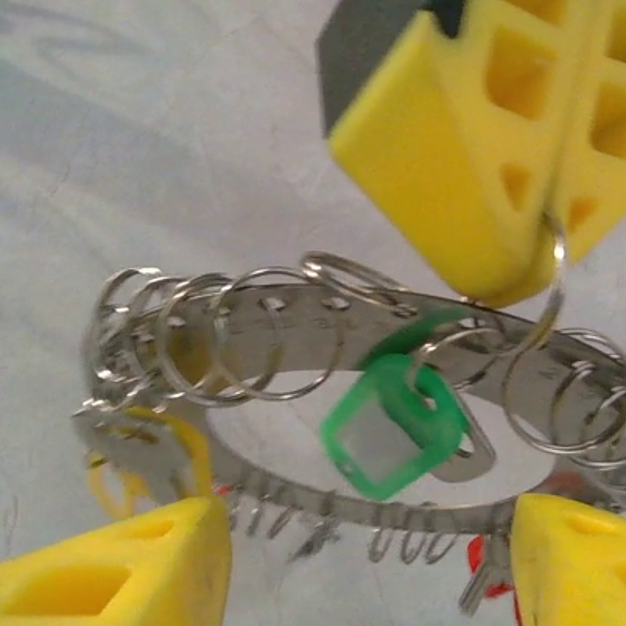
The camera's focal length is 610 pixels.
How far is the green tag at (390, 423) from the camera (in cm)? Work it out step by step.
Real span ≈ 2.2 cm
Opposite edges: (357, 382), (428, 470)
Apparent span = √((428 − 357)² + (470 − 382)²) = 113 px
Depth = focal length × real span / apparent span = 610 × 2.2 / 113 = 11.9 cm
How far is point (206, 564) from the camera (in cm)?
8.2
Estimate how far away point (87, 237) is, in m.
0.344
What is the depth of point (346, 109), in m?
0.097
